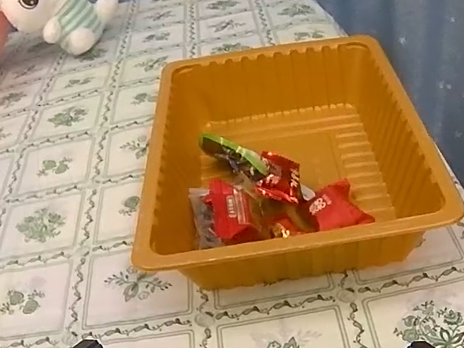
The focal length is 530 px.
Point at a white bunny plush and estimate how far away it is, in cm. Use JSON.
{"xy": [51, 9], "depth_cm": 64.5}
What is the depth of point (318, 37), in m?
0.62
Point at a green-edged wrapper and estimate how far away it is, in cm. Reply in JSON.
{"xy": [224, 150], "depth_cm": 44.3}
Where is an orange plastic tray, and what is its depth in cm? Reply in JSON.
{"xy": [410, 129], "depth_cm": 37.8}
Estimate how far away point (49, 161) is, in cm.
52.1
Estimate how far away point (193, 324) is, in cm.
35.7
